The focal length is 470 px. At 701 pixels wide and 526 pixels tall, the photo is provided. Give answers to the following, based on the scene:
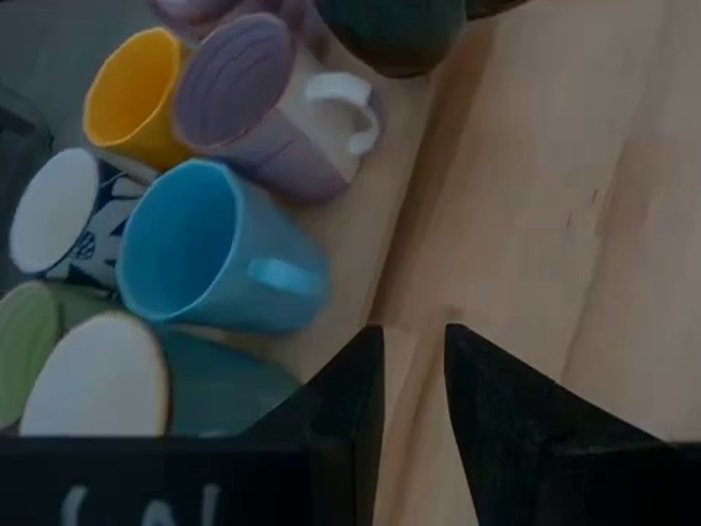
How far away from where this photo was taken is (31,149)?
232.0 centimetres

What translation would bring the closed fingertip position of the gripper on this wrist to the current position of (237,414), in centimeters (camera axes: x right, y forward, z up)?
(-7.0, 11.7, -5.1)

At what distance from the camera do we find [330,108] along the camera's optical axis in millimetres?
266

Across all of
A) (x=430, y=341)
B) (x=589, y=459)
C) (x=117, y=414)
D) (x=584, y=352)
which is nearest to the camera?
(x=589, y=459)

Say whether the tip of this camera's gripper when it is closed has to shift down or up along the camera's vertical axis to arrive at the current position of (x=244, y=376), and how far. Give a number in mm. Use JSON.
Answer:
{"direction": "down", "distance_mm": 39}

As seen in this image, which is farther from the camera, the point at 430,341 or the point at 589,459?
the point at 430,341

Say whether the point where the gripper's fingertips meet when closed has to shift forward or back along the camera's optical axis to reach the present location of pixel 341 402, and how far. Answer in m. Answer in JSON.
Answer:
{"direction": "back", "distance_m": 0.040}

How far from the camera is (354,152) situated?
11.78 inches

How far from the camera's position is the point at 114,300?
306 millimetres

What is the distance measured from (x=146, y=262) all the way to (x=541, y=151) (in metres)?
0.26

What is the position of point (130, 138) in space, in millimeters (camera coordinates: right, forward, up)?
(-133, 295, 76)

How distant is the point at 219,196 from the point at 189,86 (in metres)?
0.07

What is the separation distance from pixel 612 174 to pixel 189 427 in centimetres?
27.9

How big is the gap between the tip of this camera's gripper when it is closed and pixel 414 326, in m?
0.22

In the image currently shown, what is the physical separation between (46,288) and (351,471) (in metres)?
0.27

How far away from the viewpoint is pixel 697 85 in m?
0.28

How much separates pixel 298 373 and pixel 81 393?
0.13 metres

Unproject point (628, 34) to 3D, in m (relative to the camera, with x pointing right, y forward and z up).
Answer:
(0.191, 0.311, 0.157)

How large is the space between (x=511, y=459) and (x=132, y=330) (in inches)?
7.27

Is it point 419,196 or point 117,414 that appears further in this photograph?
point 419,196

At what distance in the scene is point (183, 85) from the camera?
278mm

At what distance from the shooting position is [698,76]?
0.925 ft

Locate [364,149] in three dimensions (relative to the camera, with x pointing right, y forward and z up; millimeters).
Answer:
(9, 297, 71)

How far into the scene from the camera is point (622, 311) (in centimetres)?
26.5

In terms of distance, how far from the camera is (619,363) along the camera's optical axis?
0.26 meters

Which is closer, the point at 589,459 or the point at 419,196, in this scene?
the point at 589,459

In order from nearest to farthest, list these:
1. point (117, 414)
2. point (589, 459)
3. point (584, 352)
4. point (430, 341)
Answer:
1. point (589, 459)
2. point (117, 414)
3. point (584, 352)
4. point (430, 341)
